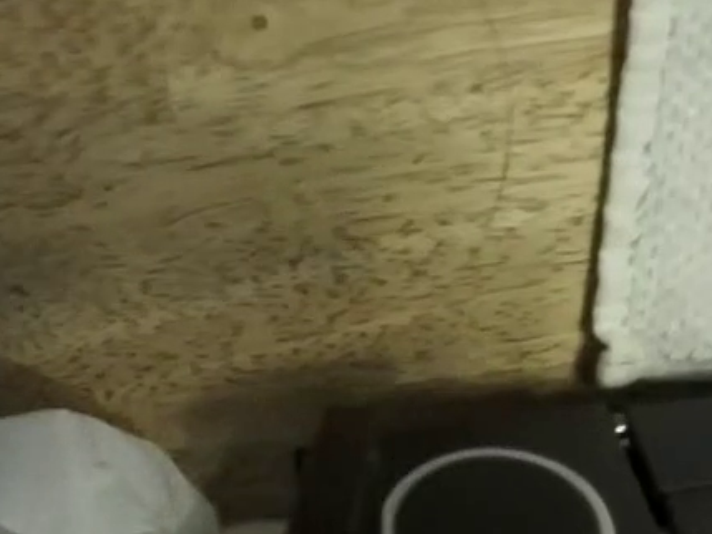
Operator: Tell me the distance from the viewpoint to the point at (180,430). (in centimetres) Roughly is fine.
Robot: 28 cm
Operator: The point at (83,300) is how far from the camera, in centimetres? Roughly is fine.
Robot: 26 cm
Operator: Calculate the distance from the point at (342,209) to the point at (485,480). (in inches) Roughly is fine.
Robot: 3 in
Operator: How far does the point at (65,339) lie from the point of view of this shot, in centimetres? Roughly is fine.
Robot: 27 cm
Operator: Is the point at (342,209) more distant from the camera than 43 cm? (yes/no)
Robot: No
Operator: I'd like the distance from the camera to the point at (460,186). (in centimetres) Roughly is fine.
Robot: 26 cm
